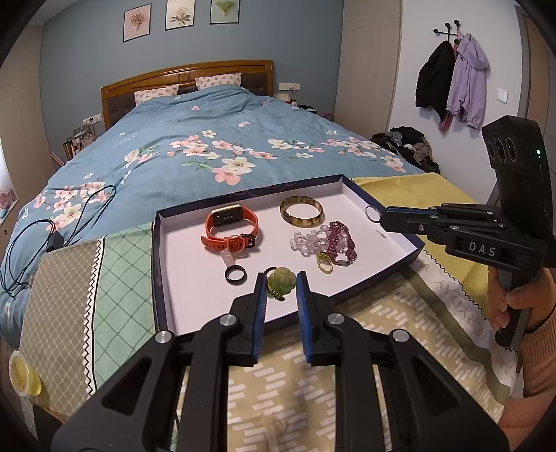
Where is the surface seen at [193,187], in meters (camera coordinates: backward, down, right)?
(-0.459, -0.085, -0.199)

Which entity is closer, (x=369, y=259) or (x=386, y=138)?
(x=369, y=259)

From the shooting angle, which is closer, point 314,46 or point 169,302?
point 169,302

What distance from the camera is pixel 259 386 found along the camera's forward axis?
135 millimetres

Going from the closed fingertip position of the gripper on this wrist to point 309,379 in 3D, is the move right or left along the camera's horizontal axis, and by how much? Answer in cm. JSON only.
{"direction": "right", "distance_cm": 2.4}

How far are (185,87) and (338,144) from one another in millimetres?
1644

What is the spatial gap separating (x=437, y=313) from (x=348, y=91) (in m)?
2.60

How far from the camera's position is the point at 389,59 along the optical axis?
1.39 metres

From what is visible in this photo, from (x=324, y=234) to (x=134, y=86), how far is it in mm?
2256

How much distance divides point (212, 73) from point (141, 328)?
7.228ft

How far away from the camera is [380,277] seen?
20.5 cm

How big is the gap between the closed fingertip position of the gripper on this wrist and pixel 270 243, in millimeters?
131

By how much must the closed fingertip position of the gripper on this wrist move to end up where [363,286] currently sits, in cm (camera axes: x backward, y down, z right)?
(-6.3, 2.7, 8.2)

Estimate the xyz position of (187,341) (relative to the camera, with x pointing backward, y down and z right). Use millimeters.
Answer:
(-71, 47, -38)

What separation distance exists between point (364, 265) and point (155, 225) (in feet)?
0.84

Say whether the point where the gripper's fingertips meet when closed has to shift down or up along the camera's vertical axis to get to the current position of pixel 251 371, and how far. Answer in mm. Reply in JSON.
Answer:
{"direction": "down", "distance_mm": 86}

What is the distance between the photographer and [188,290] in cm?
19.9

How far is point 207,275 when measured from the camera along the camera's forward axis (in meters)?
0.22

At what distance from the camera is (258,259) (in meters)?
0.24

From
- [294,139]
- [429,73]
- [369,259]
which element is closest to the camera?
[369,259]

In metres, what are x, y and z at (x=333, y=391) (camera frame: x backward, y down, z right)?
(-0.131, 0.136, 0.043)

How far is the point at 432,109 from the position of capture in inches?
48.37

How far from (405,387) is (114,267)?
29.8cm

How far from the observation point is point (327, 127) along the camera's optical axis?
3.496ft

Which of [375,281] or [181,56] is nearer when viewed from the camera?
[375,281]

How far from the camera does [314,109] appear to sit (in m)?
2.35

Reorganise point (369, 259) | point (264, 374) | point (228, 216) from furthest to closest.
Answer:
point (228, 216) → point (369, 259) → point (264, 374)
